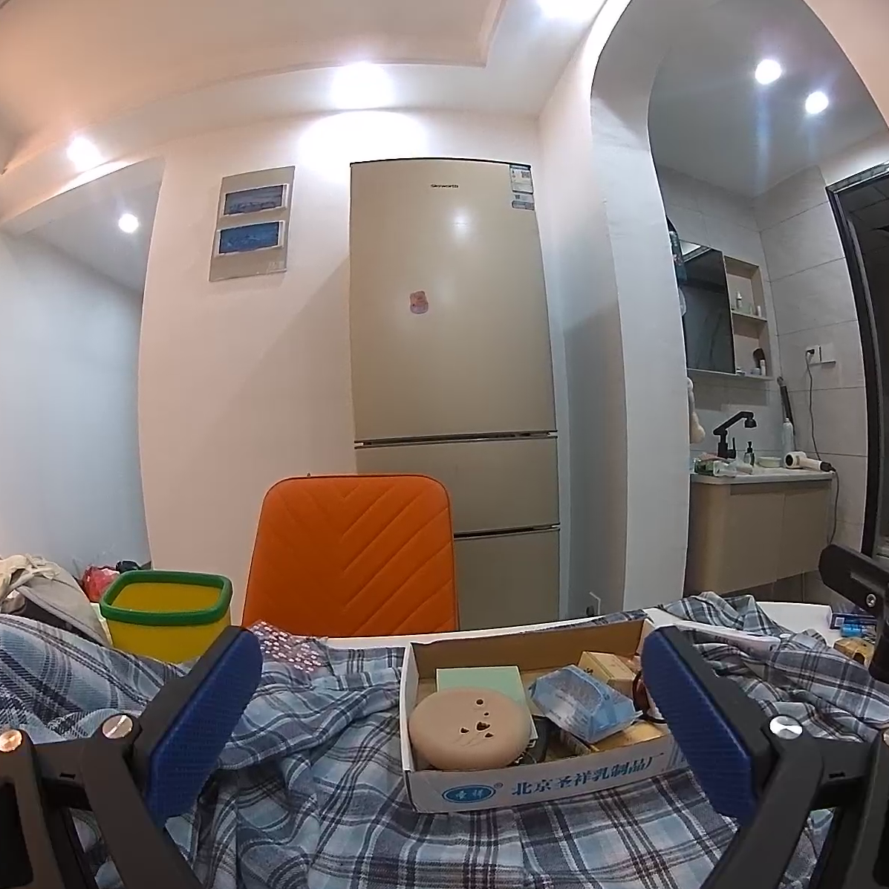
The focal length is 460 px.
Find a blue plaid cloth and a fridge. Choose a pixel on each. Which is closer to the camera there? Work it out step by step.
Blue plaid cloth: pixel (302, 835), depth ≈ 19.5 cm
Fridge: pixel (451, 345), depth ≈ 111.5 cm
Compare the depths: 19.5 < 111.5
Answer: blue plaid cloth
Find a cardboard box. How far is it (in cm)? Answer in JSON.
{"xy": [438, 792], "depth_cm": 23.3}
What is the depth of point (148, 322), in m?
1.447
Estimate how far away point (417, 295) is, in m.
1.089
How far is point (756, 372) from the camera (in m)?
1.774
